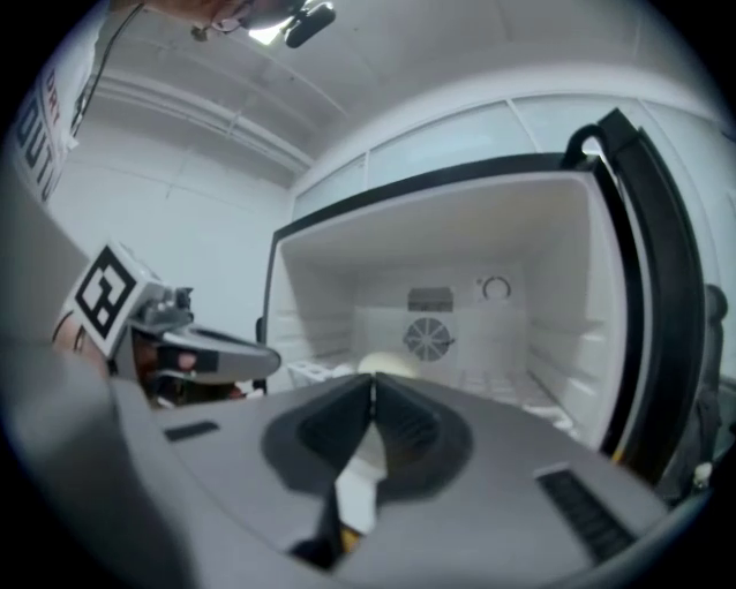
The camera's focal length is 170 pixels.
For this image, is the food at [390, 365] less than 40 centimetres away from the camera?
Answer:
Yes
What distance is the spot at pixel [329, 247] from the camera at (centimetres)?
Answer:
24.7
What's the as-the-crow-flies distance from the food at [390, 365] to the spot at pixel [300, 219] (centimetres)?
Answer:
22.3
